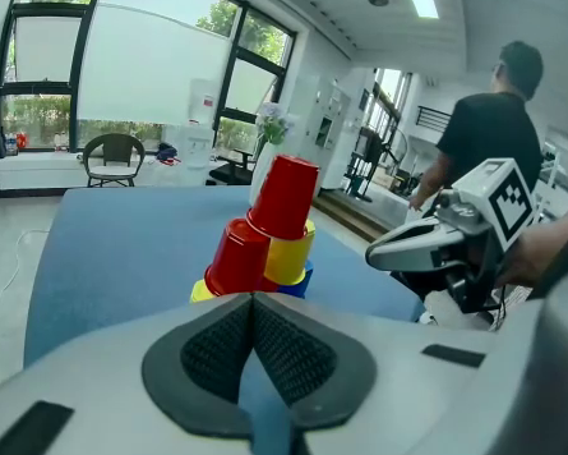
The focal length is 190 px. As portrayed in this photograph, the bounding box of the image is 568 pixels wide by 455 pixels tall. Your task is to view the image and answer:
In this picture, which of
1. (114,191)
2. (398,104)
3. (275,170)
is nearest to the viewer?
(275,170)

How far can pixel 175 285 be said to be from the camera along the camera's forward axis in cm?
27.6

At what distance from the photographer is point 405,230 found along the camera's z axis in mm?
241

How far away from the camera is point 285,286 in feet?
0.886

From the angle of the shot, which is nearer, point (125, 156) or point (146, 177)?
point (125, 156)

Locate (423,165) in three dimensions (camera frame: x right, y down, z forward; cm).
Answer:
(491.7, -198.3, 592.4)

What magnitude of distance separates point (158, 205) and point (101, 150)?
1.818 metres

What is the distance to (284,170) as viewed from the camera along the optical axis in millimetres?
186

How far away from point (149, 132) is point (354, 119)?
387.5 centimetres

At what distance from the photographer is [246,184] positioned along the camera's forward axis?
1820mm

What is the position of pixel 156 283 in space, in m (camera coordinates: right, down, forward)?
(-0.198, 0.095, 0.263)

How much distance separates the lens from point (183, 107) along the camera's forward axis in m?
1.835

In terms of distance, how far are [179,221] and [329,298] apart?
377mm

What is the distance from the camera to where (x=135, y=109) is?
147.6cm

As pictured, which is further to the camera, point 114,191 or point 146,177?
point 146,177

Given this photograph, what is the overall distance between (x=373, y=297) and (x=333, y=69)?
3.638 metres

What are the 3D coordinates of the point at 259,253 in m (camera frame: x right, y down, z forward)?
(-0.024, 0.027, 0.193)

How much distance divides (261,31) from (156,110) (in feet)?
6.080

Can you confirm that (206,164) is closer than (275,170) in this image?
No

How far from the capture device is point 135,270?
26.3 centimetres

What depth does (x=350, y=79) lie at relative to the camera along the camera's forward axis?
3027mm

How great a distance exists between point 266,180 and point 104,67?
2442 millimetres

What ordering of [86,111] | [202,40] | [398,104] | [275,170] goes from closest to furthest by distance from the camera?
[275,170] < [86,111] < [202,40] < [398,104]
